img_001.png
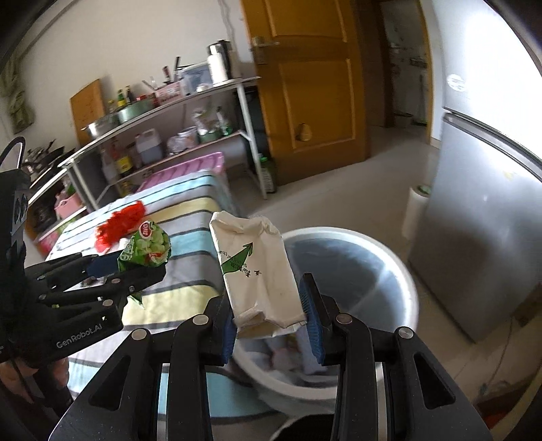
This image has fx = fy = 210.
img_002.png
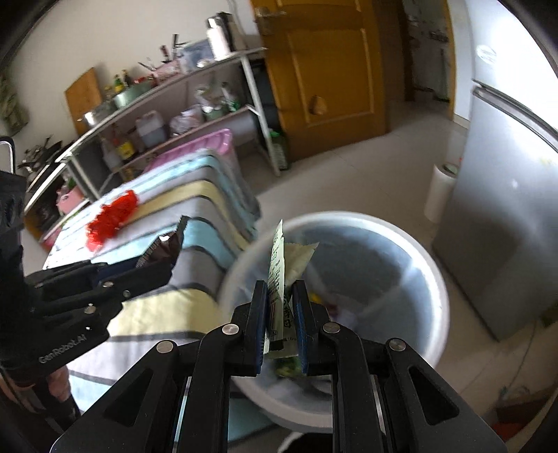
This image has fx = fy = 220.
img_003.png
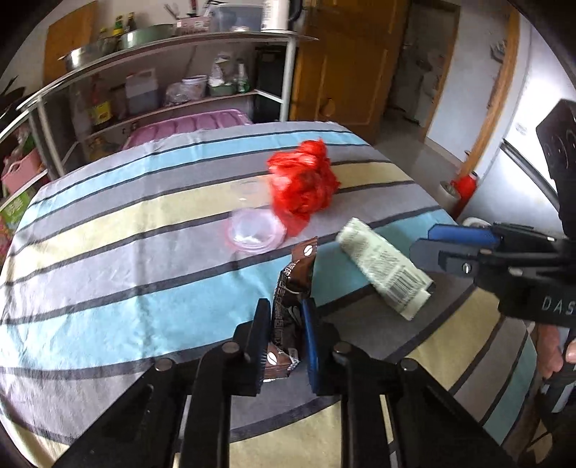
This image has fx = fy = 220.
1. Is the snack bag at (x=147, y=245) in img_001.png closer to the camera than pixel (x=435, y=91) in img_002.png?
Yes
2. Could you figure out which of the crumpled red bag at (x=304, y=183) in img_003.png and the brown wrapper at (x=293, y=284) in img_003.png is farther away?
The crumpled red bag
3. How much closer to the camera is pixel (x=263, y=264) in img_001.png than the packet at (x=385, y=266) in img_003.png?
31 millimetres
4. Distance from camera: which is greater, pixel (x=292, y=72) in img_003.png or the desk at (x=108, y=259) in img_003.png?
Pixel (x=292, y=72) in img_003.png
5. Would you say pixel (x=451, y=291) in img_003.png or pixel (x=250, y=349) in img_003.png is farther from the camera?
Pixel (x=451, y=291) in img_003.png
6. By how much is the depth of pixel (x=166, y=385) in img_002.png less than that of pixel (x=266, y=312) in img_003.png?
57 millimetres
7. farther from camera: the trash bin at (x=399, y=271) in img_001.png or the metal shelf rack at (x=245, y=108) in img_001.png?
The metal shelf rack
